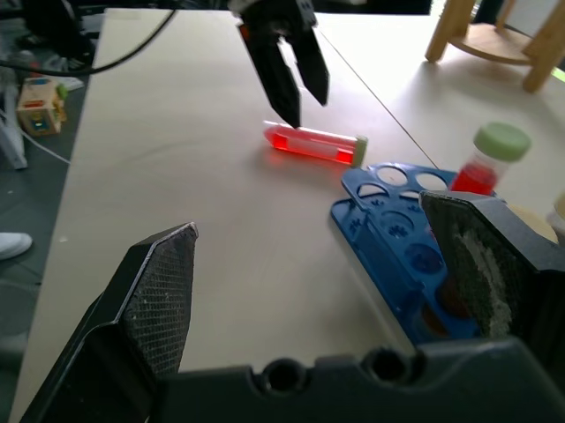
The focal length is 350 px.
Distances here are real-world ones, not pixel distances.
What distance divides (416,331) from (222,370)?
0.697ft

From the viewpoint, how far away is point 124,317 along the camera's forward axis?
6.1 centimetres

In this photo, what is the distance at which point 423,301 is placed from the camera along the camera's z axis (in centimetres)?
22.1

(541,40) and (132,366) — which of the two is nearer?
(132,366)

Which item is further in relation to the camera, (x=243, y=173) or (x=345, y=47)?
(x=345, y=47)

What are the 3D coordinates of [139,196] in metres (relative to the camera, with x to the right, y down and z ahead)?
(-0.122, -0.013, 0.307)

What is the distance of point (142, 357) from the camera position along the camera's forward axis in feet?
0.21

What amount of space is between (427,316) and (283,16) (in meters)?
0.24

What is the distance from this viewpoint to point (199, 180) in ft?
1.09

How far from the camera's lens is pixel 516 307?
63 millimetres

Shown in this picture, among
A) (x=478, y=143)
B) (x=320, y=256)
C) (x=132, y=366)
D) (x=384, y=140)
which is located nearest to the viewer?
(x=132, y=366)

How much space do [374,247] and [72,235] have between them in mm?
235

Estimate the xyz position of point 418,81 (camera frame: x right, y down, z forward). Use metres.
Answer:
(0.234, -0.216, 0.573)

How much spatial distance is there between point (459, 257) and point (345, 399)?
0.05 meters

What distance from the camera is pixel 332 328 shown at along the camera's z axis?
24.8cm

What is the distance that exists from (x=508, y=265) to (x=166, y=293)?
0.230 ft

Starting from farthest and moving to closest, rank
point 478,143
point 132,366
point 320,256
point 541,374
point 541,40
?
point 541,40, point 320,256, point 478,143, point 132,366, point 541,374

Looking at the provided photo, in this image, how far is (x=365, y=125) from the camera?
0.44 m

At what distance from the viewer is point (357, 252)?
287mm

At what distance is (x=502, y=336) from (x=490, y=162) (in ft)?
0.62

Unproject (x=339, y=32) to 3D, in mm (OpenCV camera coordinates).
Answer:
(121, -347, 667)

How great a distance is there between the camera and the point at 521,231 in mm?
68

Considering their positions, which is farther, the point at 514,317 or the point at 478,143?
the point at 478,143
